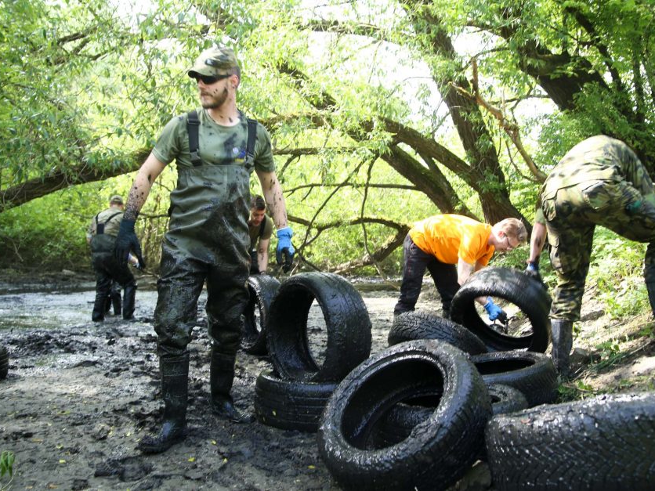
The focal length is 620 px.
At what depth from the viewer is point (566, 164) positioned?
5198mm

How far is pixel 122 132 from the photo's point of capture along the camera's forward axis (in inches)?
321

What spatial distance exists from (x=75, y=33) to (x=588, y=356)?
9086 mm

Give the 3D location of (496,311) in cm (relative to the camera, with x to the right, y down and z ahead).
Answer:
(181, 70, 659)

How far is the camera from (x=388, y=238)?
664 inches

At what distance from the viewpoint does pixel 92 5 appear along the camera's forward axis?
8979 millimetres

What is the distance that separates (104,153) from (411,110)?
16.6 feet

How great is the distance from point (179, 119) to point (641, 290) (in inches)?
180

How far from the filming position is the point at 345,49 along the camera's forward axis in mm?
10075

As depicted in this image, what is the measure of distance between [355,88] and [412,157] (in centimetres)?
384

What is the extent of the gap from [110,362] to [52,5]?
5.57 metres

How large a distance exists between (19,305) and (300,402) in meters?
10.8

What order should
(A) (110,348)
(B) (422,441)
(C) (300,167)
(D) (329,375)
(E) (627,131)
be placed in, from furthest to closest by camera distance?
(C) (300,167), (E) (627,131), (A) (110,348), (D) (329,375), (B) (422,441)

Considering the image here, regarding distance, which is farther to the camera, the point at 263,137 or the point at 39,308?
the point at 39,308

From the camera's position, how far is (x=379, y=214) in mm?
15207

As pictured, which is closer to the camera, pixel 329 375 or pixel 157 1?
pixel 329 375

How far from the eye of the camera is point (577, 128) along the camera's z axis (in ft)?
30.1

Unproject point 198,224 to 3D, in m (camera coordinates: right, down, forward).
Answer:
(-0.86, -0.14, 4.14)

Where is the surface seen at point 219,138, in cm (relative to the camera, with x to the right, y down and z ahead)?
(-74, -74, 425)

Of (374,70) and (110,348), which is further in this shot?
(374,70)

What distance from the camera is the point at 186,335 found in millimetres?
4129

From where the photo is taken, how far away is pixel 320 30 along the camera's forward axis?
34.5ft

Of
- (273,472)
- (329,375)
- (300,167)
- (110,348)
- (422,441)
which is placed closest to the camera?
(422,441)
